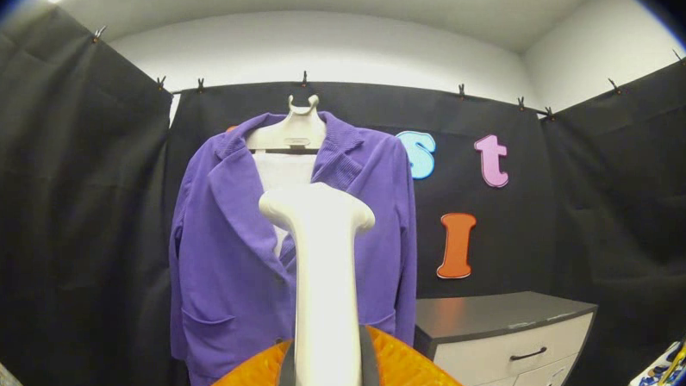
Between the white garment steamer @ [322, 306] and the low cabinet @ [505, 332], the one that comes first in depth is the white garment steamer.
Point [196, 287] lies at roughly 16 in from the camera.
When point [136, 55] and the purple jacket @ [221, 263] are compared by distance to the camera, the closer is the purple jacket @ [221, 263].
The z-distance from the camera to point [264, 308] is 16 in.
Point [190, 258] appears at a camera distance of 17 in.
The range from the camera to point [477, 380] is 17 in.
